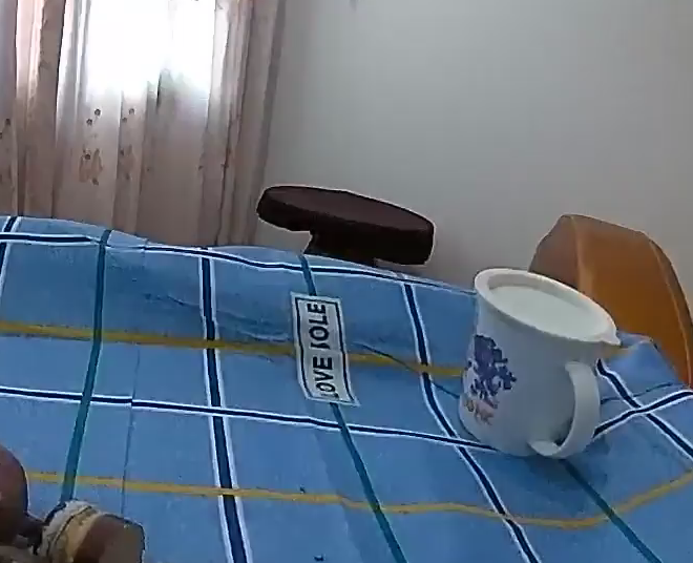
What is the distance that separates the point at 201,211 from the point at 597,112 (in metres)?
1.543

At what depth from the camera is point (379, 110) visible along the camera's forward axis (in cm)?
252.6

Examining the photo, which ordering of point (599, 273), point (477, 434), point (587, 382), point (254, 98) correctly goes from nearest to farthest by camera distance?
point (587, 382), point (477, 434), point (599, 273), point (254, 98)

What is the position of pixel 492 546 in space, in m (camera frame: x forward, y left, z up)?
(0.297, -0.078, -0.125)

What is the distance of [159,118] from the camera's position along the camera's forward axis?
6.646ft

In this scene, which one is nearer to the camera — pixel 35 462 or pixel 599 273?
pixel 35 462

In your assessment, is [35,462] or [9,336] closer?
[35,462]

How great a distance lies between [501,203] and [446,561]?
229.6 centimetres

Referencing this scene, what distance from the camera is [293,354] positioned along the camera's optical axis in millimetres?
439

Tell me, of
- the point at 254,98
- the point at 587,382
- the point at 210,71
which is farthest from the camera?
the point at 254,98

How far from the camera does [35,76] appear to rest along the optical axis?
1.404 meters

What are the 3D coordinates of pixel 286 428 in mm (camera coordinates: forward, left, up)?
(360, 34, -83)

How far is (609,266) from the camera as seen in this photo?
52.70 inches

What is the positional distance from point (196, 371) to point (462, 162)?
2.218 m

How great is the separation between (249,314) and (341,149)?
7.259ft

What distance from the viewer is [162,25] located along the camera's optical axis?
1.902 m

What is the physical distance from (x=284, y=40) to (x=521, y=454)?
2418 millimetres

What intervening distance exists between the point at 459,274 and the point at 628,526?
7.313 feet

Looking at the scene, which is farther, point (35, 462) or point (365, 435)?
point (365, 435)

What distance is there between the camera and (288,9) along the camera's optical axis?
98.15 inches

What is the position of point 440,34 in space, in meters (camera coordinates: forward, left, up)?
(2.406, -0.413, 0.975)

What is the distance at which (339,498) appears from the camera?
0.305 meters

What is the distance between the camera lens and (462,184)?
249.2cm
